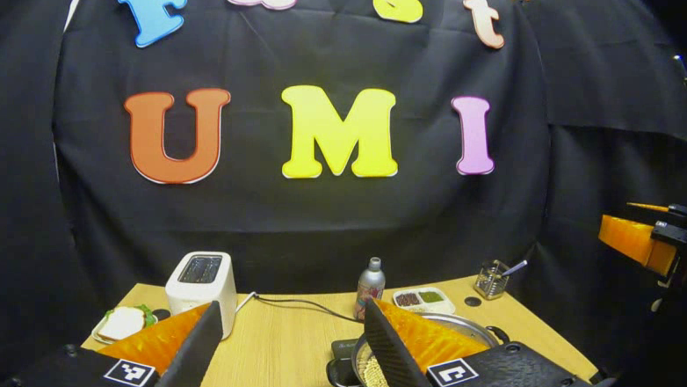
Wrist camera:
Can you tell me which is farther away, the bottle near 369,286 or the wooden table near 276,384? bottle
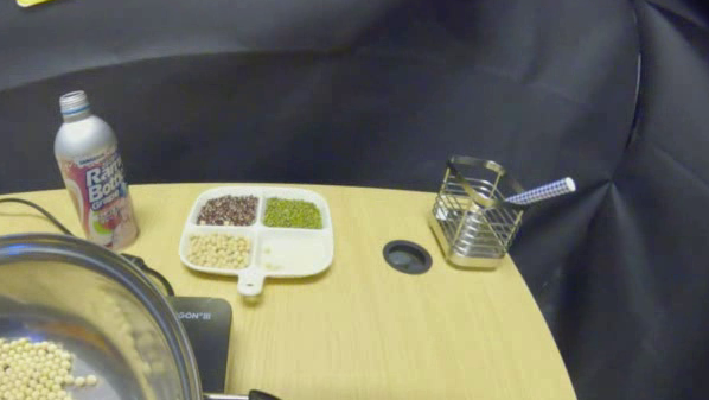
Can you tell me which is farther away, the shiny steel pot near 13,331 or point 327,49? point 327,49
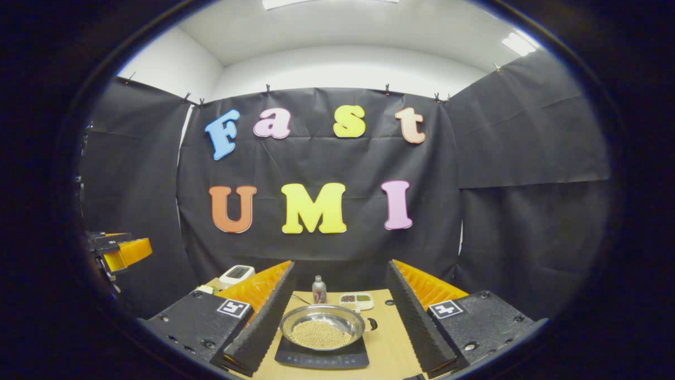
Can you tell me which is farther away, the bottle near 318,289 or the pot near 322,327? bottle
